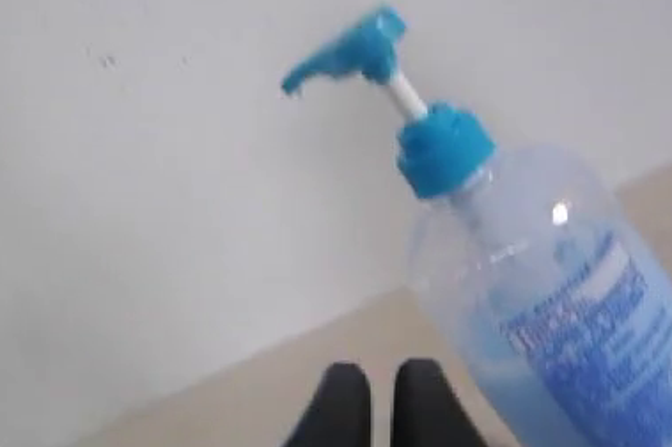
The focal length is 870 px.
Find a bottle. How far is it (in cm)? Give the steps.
Pixel: (577, 337)
Endpoints: (470, 369), (645, 244)
Size in the image = sqrt((645 - 470)^2 + (369 - 244)^2) = 215 px
True size: about 6.9 cm
Distance = focal length * true size / size in the image = 870 * 6.9 / 215 = 27.9 cm
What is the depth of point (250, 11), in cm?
60.2
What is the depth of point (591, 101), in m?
0.597
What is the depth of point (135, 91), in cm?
65.4
